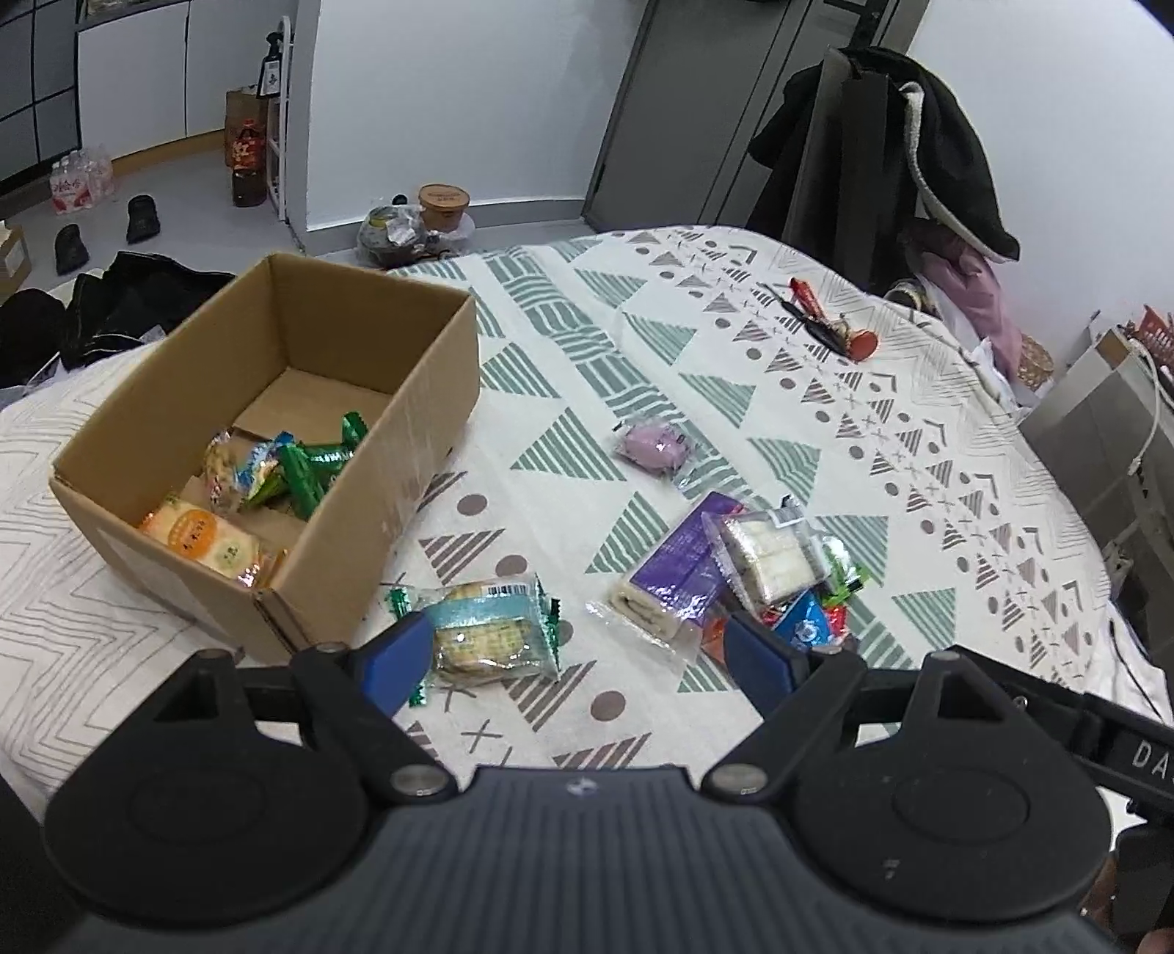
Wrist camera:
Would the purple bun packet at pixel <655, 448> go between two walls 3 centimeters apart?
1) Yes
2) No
2) No
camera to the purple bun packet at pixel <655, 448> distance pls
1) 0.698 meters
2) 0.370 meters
2) 0.370 meters
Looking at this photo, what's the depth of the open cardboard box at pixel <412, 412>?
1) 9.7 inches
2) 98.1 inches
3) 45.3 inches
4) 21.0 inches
1) 9.7 inches
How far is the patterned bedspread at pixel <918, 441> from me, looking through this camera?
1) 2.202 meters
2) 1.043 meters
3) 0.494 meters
3) 0.494 meters
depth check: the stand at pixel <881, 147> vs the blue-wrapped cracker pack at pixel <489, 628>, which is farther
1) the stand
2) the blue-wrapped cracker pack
1) the stand
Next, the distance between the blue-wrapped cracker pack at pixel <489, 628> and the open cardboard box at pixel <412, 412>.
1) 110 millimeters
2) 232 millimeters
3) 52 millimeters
1) 110 millimeters
